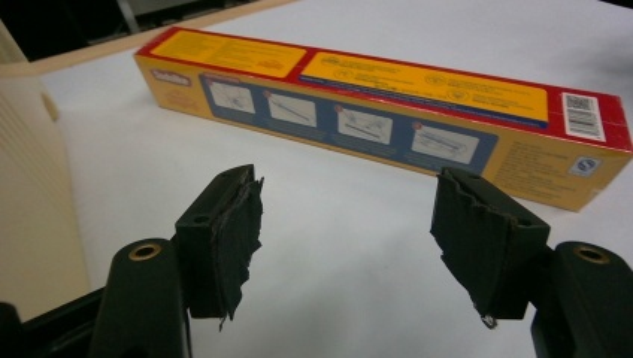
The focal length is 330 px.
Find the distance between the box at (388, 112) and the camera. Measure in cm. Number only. 20.6
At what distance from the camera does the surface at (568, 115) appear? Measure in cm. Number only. 18.3
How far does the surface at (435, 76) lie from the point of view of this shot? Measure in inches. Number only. 8.5
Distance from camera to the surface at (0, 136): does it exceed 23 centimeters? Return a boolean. False
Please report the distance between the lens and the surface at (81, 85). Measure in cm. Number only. 33.6
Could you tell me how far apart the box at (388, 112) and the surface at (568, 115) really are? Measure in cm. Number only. 10.0
